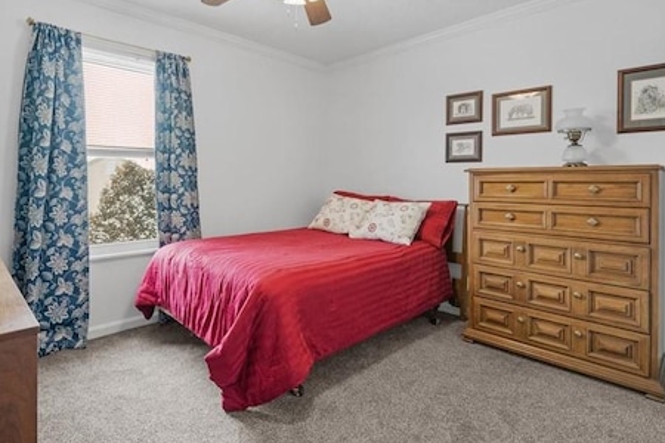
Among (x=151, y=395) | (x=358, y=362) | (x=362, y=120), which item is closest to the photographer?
(x=151, y=395)

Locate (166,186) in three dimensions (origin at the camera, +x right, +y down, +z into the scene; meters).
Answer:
(-1.35, -0.29, 3.10)

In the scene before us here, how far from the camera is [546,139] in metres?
3.00

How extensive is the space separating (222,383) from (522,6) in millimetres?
3286

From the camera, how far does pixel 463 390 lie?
2.29 m

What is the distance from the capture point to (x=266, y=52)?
3798 mm

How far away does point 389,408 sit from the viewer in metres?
2.10

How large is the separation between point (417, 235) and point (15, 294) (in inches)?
107

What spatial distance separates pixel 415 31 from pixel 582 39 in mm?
1280

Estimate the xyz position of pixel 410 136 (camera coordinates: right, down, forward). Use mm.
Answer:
(731, -828, 3780)

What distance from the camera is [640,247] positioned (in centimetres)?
225

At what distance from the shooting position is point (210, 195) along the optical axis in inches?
137

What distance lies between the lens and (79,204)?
2.62 meters

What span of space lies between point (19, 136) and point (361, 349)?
2.67 m

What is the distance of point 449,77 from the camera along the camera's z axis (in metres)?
3.47

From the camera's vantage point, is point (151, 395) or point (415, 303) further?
point (415, 303)

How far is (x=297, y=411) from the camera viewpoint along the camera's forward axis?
2040mm

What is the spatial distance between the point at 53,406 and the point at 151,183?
1.75m

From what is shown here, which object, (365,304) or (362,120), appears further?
(362,120)

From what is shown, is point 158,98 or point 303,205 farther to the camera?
point 303,205

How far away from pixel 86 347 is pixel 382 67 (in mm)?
3520

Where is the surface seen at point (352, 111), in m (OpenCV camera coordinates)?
(0.21, -1.21, 4.24)

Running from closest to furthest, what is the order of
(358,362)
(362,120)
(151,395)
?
(151,395) → (358,362) → (362,120)
